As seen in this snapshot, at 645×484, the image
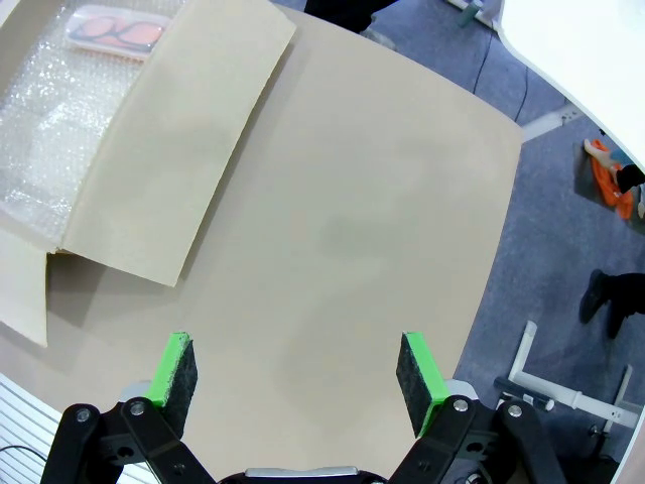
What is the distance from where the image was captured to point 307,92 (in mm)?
411

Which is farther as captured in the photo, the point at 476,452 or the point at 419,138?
the point at 419,138

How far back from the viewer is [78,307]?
0.351 metres

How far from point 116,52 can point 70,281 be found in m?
0.279

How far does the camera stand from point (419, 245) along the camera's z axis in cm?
42.4

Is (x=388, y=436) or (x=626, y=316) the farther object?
(x=626, y=316)

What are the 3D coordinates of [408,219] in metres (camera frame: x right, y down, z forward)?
(0.101, -0.035, 0.424)

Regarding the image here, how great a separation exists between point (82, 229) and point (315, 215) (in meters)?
0.245

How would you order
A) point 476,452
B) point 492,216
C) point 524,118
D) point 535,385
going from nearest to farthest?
1. point 476,452
2. point 492,216
3. point 535,385
4. point 524,118

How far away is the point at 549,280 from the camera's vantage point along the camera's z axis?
4.808 ft

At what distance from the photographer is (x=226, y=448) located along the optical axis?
0.373 meters

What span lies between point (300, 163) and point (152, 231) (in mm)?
179

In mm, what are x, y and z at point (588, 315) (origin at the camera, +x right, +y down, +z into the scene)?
(1364, 341, 1504)

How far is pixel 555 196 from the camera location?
4.898ft

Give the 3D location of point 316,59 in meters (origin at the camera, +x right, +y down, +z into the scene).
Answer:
(-0.008, -0.237, 0.415)

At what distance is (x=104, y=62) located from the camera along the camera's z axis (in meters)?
0.359

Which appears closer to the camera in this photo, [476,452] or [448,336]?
[476,452]

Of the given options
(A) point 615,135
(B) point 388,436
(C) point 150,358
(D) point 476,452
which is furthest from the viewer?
(A) point 615,135

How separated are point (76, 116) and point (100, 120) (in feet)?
0.126

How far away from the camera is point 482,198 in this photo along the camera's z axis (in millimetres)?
444

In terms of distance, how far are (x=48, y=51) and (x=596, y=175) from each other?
2207 millimetres

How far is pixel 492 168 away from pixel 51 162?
566 millimetres

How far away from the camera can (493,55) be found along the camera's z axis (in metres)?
1.458
